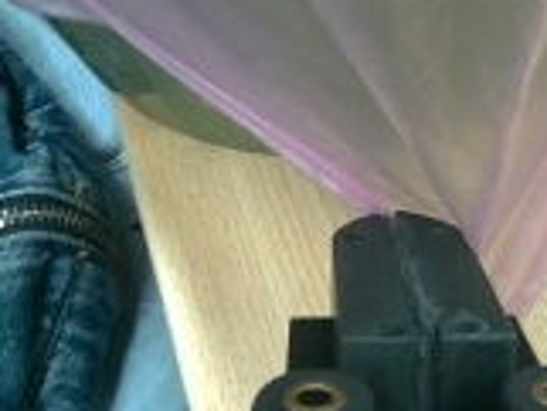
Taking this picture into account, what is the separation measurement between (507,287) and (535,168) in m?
0.021

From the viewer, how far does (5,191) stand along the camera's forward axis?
205 millimetres

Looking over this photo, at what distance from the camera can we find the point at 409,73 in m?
0.111

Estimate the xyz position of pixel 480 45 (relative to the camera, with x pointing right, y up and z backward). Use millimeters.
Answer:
(31, 24, -108)

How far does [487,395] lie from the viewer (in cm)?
7.7

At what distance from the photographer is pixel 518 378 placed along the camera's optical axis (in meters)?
0.071

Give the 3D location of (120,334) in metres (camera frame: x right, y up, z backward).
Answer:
(-0.041, -0.035, -0.205)

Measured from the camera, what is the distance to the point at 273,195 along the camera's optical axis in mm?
160

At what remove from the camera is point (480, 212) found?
116 millimetres

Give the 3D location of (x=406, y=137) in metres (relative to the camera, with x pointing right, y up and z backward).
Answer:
(0.021, 0.011, -0.115)

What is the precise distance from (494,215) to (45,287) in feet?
0.406

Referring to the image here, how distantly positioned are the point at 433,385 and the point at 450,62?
0.052 metres

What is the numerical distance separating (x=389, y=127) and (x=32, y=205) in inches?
4.73

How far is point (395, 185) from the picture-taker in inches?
4.70

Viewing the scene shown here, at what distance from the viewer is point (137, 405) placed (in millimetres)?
195

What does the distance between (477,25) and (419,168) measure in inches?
0.93

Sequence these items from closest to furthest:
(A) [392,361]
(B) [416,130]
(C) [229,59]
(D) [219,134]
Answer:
(A) [392,361]
(B) [416,130]
(C) [229,59]
(D) [219,134]

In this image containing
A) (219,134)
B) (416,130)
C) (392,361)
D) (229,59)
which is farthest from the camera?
(219,134)

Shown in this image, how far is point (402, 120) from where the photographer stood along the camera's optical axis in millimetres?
114

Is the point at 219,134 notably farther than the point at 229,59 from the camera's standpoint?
Yes

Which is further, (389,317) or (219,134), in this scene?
(219,134)

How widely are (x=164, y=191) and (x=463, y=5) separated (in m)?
0.083
